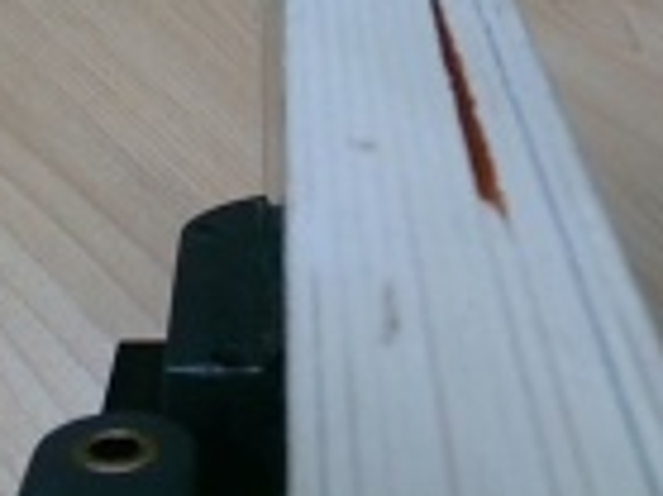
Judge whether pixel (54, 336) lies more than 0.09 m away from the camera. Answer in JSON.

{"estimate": true}

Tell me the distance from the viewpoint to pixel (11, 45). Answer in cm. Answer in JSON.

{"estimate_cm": 30}

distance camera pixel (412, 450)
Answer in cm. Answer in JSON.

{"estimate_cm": 7}

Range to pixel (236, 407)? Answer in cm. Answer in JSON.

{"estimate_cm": 8}

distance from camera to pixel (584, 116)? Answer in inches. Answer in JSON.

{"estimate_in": 11}

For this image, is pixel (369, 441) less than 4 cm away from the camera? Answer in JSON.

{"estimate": false}

